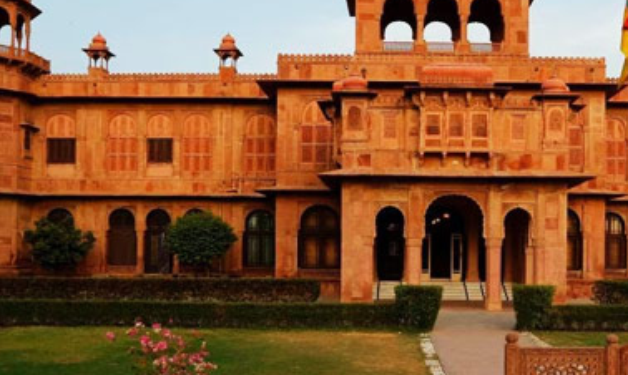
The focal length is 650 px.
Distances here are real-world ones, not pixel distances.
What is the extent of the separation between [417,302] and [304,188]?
11099 mm

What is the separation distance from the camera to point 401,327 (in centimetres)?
1646

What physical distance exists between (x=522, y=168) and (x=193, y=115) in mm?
15239

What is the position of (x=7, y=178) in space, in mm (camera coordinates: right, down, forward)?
(-12413, -324, 28785)

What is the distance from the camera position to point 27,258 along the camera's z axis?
2908cm

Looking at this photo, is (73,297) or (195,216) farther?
(195,216)

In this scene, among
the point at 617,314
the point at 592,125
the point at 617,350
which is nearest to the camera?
the point at 617,350

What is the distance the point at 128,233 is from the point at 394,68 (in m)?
13.8

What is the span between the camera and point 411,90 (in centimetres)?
2150

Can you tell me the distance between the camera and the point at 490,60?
85.7 feet

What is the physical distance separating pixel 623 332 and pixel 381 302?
20.5 ft

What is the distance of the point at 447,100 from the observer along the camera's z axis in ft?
69.9

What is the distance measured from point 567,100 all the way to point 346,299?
10.1 meters

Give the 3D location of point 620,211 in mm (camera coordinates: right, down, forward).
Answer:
(13598, 1052, 27109)

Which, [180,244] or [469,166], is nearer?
[469,166]

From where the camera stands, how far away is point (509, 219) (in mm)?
25308

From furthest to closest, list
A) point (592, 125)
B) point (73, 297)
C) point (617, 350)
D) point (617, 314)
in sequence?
1. point (592, 125)
2. point (73, 297)
3. point (617, 314)
4. point (617, 350)

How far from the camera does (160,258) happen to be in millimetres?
29609

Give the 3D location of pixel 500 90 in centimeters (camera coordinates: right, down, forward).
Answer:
(627, -323, 2104)

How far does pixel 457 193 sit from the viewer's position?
68.9ft

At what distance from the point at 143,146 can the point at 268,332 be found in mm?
16230

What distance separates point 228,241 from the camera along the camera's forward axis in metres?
27.0

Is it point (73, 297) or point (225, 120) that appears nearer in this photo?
point (73, 297)
